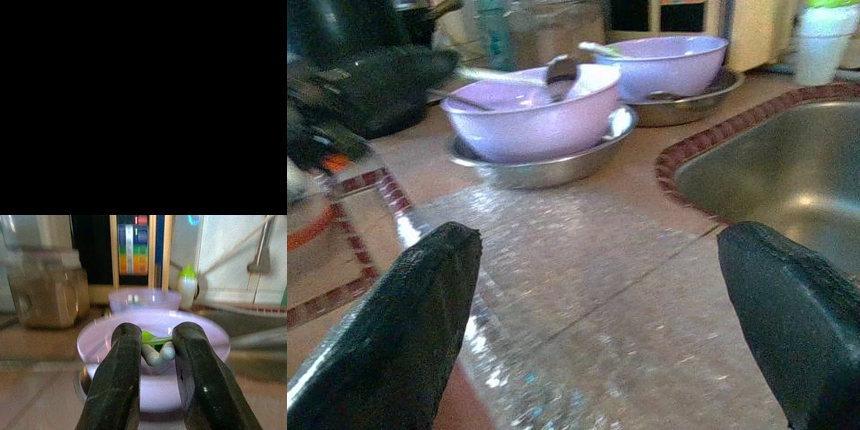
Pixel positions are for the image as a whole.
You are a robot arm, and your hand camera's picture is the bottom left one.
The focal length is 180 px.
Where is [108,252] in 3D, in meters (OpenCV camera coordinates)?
(-0.084, -0.161, 0.417)

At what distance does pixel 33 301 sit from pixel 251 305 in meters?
0.58

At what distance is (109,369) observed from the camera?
0.203 feet

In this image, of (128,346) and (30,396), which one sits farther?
(30,396)

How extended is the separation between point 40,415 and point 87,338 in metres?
0.09

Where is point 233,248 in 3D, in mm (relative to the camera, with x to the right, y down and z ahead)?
(263, -219, 534)

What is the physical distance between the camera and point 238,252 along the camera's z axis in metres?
0.54

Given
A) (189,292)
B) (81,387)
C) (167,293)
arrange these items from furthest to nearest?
(189,292), (167,293), (81,387)

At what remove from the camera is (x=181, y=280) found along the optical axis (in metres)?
0.48

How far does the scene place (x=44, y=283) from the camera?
314 mm

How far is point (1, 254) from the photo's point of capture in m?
0.31

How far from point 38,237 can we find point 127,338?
0.983ft

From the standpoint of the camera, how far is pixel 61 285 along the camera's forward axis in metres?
0.32

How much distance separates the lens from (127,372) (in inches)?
2.41

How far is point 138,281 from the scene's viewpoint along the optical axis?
1.422 feet

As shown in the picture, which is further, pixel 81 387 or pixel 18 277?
pixel 18 277

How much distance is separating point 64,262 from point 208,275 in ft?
1.40
